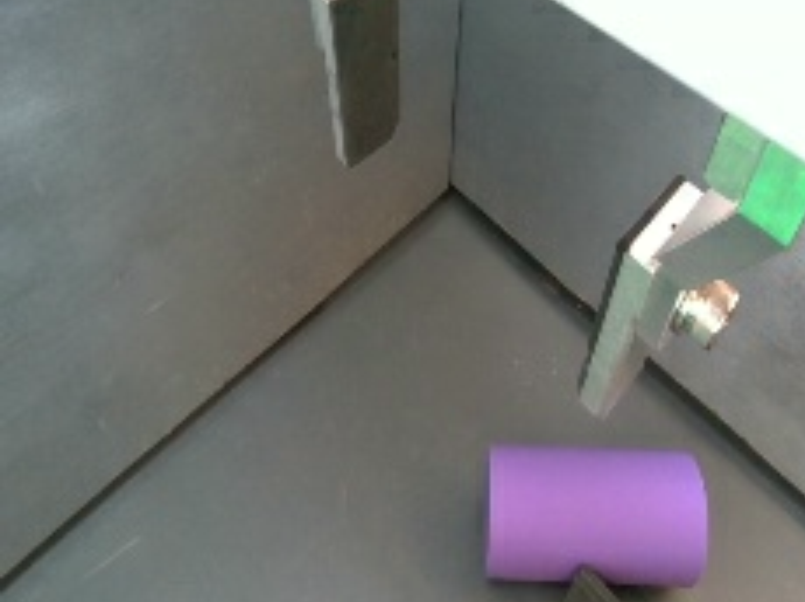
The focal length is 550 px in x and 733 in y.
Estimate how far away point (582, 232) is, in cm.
35.4
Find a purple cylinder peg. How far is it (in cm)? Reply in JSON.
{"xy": [631, 516], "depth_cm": 24.8}
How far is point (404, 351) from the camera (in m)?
0.349
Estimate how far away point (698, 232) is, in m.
0.098
